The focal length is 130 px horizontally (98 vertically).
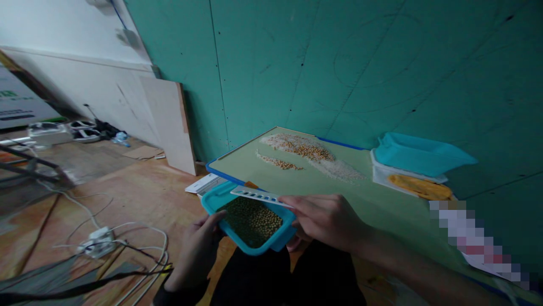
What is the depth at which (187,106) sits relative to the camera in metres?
0.899

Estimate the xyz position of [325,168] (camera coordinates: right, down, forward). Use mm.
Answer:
(165, 67, 412)

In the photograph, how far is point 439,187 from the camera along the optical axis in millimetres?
377

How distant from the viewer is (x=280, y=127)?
0.664 meters

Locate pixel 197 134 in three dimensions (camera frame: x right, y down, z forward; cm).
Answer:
(-63.6, -19.6, 111.9)

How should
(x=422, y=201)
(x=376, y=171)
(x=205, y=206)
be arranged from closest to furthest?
(x=205, y=206) → (x=422, y=201) → (x=376, y=171)

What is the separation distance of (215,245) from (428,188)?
0.566 metres

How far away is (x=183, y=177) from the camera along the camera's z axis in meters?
1.212

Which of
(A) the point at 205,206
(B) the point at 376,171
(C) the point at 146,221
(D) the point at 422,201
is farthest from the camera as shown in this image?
(C) the point at 146,221

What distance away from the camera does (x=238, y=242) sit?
0.757ft

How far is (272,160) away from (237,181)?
134 millimetres

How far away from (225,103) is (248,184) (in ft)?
2.157

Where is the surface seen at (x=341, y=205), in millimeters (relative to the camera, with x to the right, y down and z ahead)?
(93, 97, 179)

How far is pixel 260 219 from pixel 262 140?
34.7cm

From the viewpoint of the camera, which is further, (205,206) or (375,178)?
(375,178)

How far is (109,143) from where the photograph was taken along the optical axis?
176.4 cm

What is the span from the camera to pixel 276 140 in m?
0.516

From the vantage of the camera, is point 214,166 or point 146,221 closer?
point 214,166

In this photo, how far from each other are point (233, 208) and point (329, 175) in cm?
30.1

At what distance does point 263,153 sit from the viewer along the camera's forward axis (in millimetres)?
453

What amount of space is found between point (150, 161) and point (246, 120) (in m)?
1.368

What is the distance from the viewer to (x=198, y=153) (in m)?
1.353

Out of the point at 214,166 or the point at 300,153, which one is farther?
the point at 300,153
